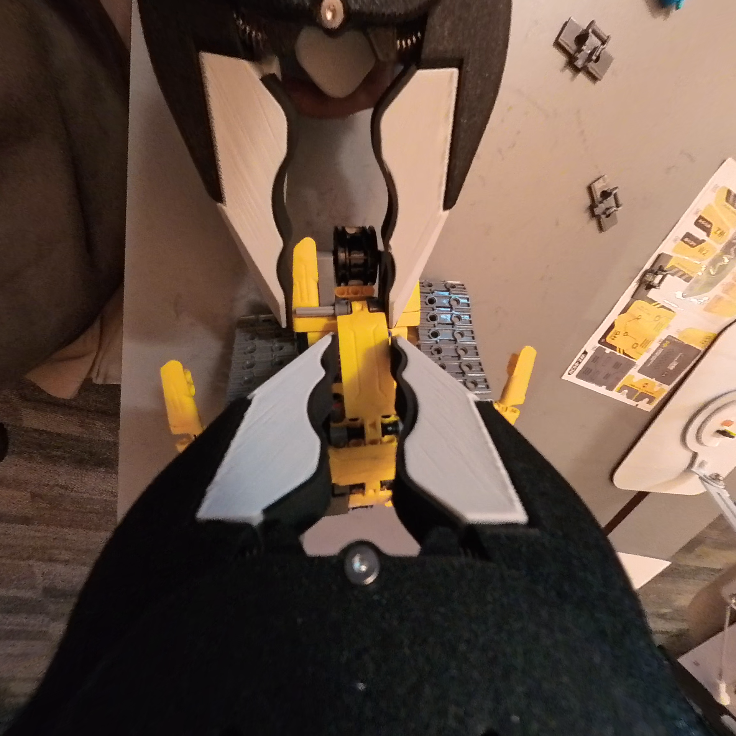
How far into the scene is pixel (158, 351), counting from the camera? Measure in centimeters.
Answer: 23.6 cm
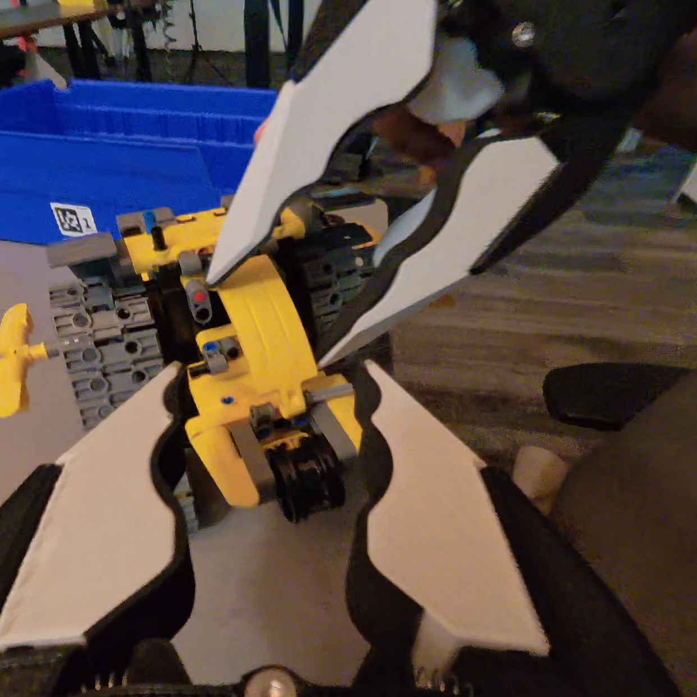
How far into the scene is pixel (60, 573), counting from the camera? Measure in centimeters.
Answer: 5.9 cm
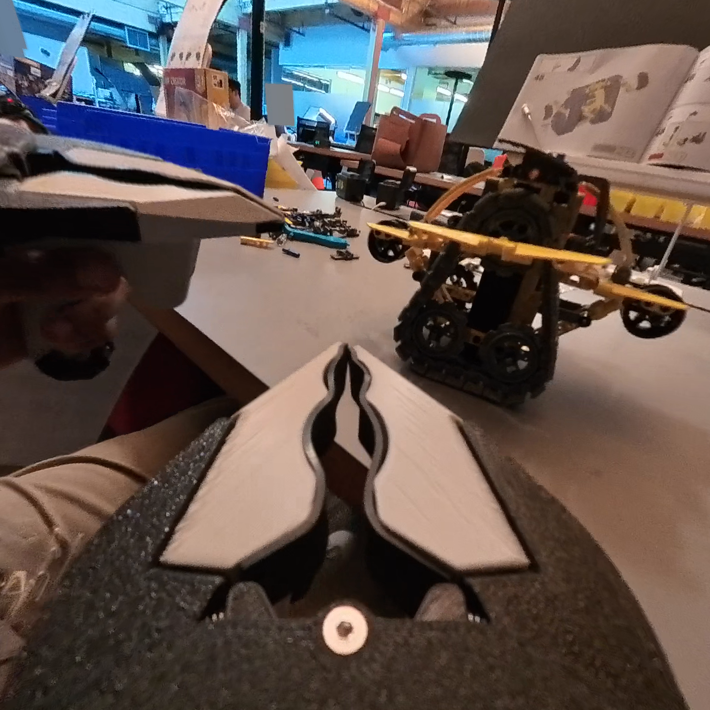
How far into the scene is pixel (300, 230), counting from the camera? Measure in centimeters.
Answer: 55.8 cm
